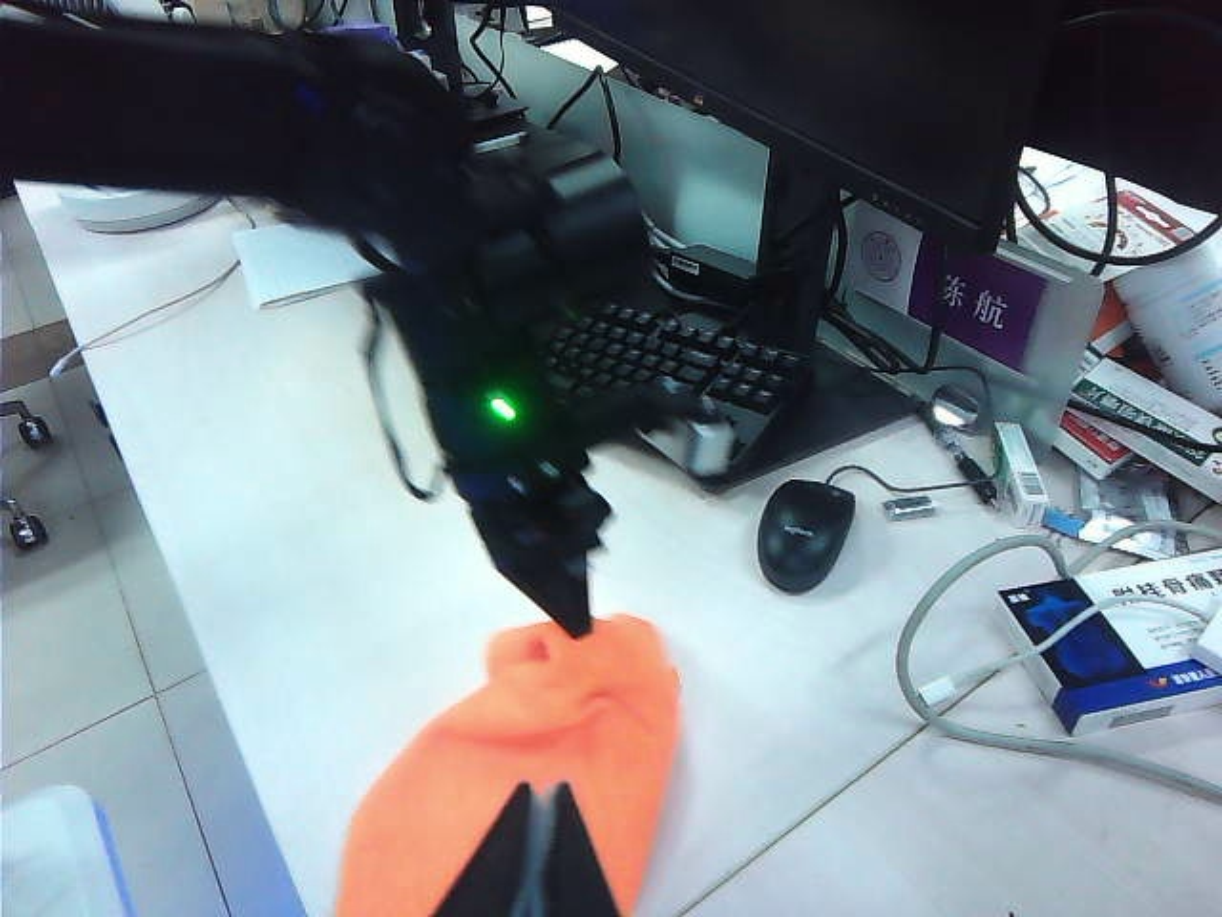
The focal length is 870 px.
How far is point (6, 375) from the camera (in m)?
2.268
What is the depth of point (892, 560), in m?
0.625
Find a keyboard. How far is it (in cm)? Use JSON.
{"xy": [617, 348], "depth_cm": 76.8}
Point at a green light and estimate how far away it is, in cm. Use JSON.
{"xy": [503, 409], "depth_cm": 37.3}
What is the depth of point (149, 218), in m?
1.112
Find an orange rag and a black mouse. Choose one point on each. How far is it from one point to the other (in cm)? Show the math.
Orange rag: at (569, 711), depth ≈ 52.4 cm
Black mouse: at (808, 514), depth ≈ 61.8 cm
Difference in the image plane ≈ 19.9 cm
Depth difference = 61.8 − 52.4 = 9.4 cm
Distance = √(difference in the image plane² + depth difference²) = √(19.9² + 9.4²) = 22.0 cm
